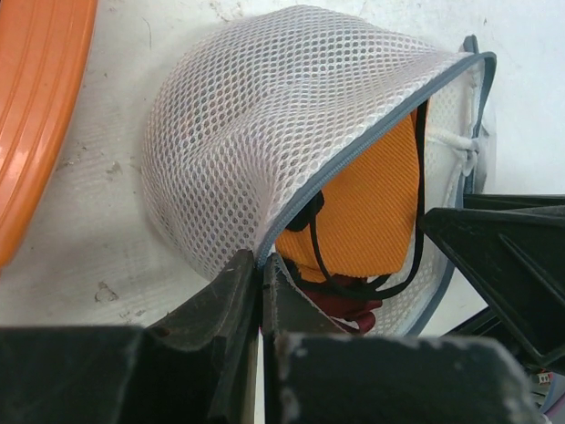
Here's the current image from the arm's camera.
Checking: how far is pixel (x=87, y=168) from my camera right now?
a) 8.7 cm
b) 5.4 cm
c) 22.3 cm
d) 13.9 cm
c) 22.3 cm
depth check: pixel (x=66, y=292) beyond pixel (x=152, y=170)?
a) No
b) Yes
b) Yes
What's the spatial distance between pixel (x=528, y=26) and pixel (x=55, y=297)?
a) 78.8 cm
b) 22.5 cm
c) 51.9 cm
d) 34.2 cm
c) 51.9 cm
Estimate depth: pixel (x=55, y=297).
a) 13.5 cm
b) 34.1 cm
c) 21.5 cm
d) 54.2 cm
c) 21.5 cm
